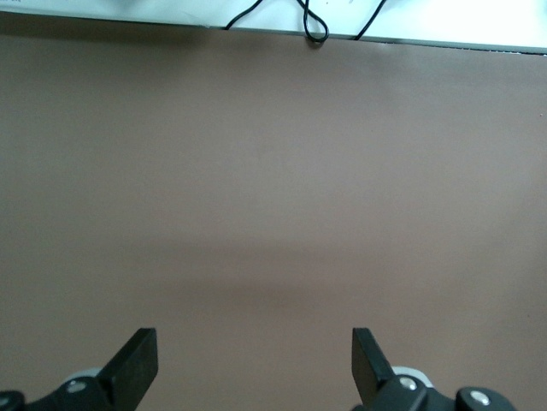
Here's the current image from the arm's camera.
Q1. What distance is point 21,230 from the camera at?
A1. Approximately 56.8 centimeters.

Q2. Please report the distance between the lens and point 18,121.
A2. Approximately 56.1 centimeters.

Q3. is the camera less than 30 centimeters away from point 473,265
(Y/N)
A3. N.

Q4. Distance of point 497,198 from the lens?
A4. Approximately 58.2 centimeters.

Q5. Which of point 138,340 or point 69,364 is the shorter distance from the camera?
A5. Point 138,340.

